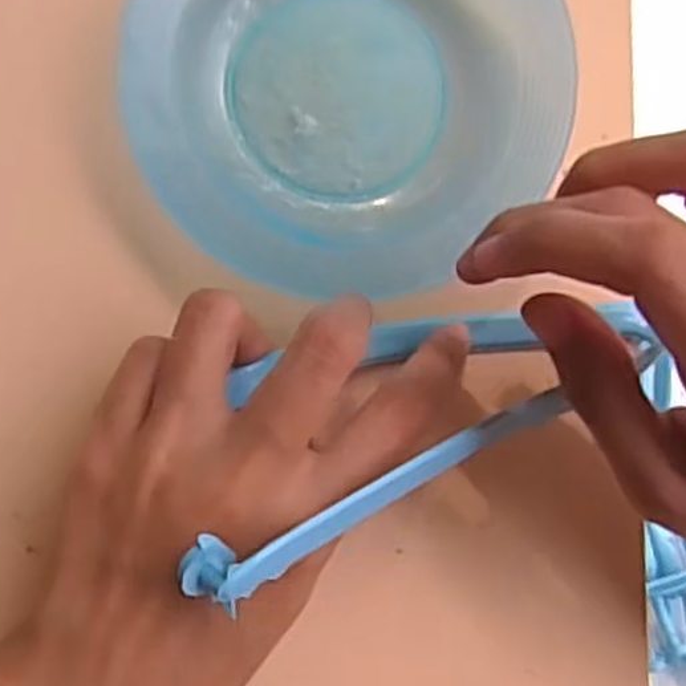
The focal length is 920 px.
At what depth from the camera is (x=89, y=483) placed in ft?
0.733

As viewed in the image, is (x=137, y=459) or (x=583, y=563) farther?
(x=583, y=563)

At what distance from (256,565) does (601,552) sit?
0.384 ft

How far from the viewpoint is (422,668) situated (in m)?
0.273

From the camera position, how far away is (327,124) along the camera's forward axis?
277 mm

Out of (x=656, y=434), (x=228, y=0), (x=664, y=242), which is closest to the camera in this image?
(x=664, y=242)

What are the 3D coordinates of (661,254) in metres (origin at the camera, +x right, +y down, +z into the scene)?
(0.062, -0.017, 0.182)

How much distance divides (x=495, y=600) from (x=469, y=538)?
19 millimetres

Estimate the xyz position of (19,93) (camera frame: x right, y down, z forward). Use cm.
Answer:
(-9.6, -7.4, 26.3)

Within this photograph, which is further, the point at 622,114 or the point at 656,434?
the point at 622,114

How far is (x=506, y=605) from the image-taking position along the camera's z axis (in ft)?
0.903

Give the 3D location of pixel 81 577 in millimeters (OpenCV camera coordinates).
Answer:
(-64, 57, 222)

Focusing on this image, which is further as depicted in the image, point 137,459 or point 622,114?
point 622,114

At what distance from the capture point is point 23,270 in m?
0.265

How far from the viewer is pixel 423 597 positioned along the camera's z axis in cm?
27.5

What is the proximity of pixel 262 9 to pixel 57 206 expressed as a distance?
85 millimetres

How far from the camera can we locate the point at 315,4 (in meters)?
0.273

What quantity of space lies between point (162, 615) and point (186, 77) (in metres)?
0.148

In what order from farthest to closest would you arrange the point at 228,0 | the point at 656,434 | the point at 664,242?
the point at 228,0 > the point at 656,434 > the point at 664,242

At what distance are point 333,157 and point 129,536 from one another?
0.418 ft

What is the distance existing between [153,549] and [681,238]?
0.448 ft

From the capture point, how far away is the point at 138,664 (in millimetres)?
222

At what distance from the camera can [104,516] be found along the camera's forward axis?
0.727ft
